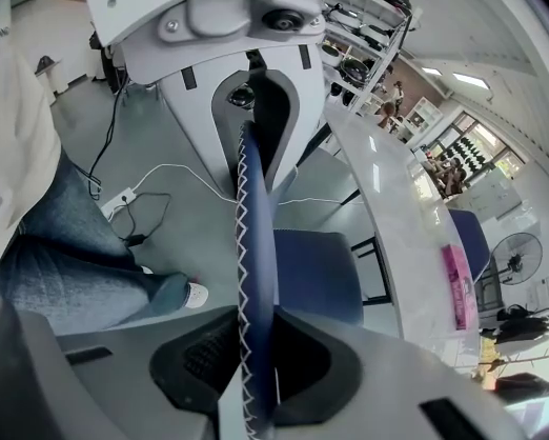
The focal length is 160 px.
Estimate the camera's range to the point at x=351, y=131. 0.485 meters.
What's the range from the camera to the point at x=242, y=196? 0.109 meters.
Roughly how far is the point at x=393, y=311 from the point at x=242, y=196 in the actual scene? 1.595 meters.
